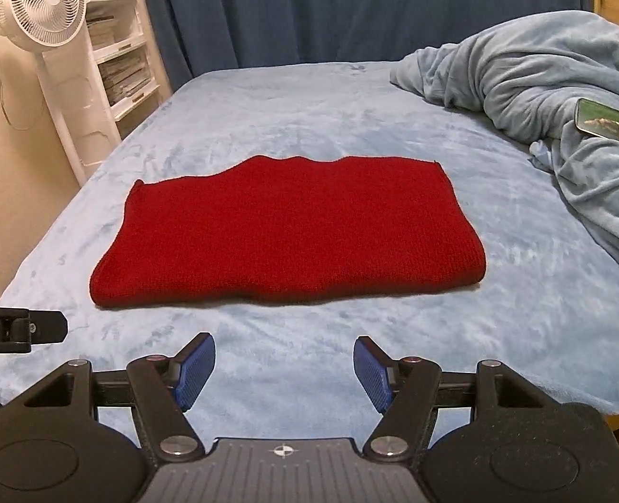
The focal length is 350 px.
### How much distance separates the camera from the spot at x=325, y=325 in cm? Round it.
38cm

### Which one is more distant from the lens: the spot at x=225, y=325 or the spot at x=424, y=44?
The spot at x=424, y=44

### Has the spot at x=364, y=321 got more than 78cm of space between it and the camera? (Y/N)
N

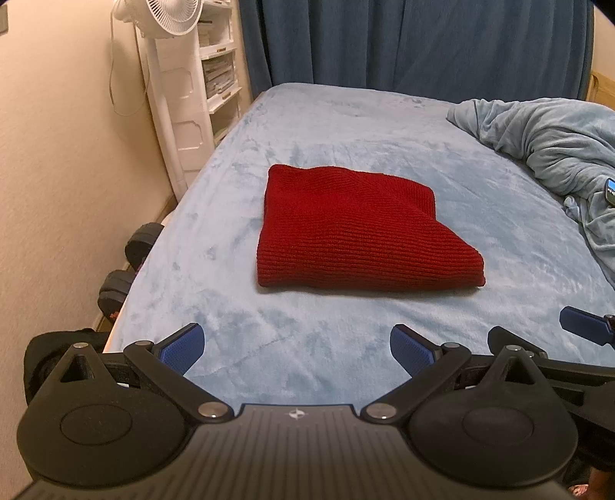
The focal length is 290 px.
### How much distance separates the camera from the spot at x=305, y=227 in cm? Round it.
37cm

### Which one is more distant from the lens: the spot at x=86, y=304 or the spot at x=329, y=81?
The spot at x=329, y=81

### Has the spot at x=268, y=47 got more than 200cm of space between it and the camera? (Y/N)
N

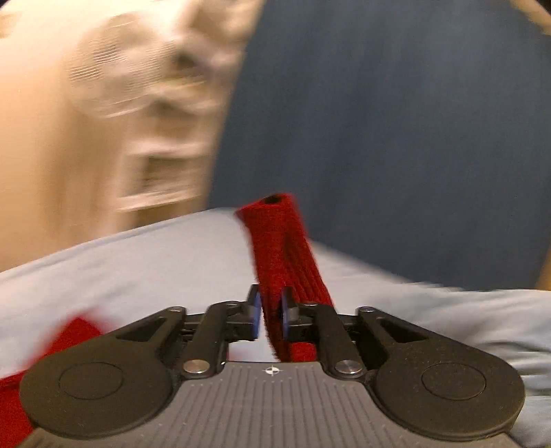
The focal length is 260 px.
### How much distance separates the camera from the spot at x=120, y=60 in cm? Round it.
51cm

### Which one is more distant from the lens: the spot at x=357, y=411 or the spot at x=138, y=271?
The spot at x=138, y=271

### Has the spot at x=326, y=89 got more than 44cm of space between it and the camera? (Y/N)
Y

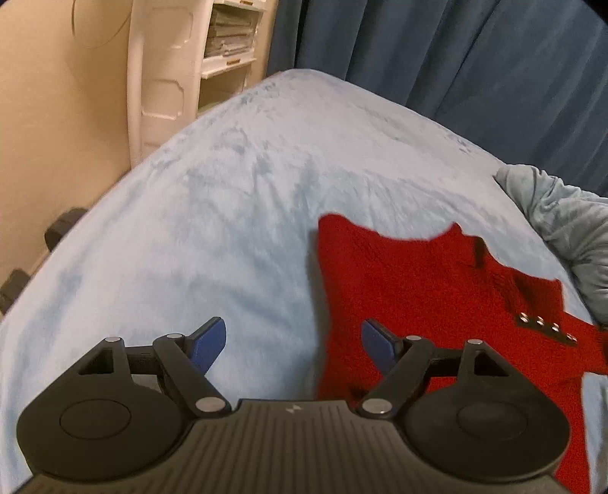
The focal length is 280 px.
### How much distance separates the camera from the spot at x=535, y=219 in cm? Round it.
61cm

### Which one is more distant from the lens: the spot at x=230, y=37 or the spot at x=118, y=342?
The spot at x=230, y=37

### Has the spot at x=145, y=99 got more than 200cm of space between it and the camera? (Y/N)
N

